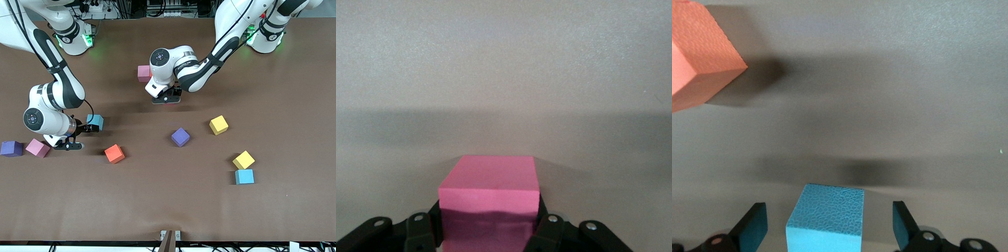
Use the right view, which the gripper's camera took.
**Question:** What's the distance from my viewpoint to the spot at pixel (691, 88)?
**Answer:** 15.2cm

**Question:** Is the light blue block at (826, 217) nearer than 40cm to the camera or not?
**Answer:** yep

**Question:** how far away is the spot at pixel (903, 146) from the spot at pixel (998, 239)
**Answer:** 13.7cm

**Question:** Let me know the depth of the spot at pixel (884, 215).
**Answer:** 21.6cm

**Question:** Find the distance between the light blue block at (826, 217) and the spot at pixel (922, 56).
**Answer:** 15.0cm

**Question:** What's the spatial distance between the spot at pixel (884, 215) and the spot at pixel (691, 88)?
**Answer:** 20.1cm

**Question:** If you stretched a string from the spot at pixel (884, 34) straight to the spot at pixel (794, 97), how long would it be?
**Answer:** 9.1cm

